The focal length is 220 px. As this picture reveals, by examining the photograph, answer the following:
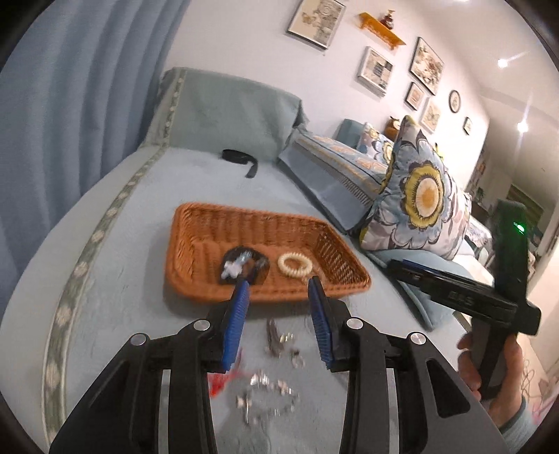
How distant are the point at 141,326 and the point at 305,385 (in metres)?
0.200

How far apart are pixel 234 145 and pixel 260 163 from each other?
0.563 ft

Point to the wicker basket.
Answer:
(196, 272)

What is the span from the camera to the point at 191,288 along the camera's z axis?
20.1 centimetres

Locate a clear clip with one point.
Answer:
(236, 265)

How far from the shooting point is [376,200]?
1.757 feet

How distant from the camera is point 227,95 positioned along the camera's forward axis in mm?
946

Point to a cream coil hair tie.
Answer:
(295,264)

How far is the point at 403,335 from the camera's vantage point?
31.5cm

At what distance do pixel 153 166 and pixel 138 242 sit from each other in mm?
451

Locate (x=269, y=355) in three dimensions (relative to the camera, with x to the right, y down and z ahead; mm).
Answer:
(-11, 146, 223)

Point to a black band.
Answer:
(260, 271)

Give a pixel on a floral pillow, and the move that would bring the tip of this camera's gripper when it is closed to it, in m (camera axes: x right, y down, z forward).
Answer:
(419,196), offset (0.361, -0.125, 0.330)

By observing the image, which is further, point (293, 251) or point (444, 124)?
point (444, 124)

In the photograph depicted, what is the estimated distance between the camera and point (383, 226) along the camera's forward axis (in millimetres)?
505

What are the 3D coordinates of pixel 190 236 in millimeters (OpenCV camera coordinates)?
(-147, 10, 338)

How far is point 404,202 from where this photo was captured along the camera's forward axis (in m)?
0.474

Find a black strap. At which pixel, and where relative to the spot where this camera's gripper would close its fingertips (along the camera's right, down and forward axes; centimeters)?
(241,159), offset (-18.0, -38.1, 85.6)

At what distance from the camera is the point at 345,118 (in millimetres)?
1359

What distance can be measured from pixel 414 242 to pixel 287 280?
41.3 centimetres

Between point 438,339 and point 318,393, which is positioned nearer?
point 318,393

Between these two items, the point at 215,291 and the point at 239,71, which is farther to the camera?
the point at 239,71

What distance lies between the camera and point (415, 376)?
0.047 m
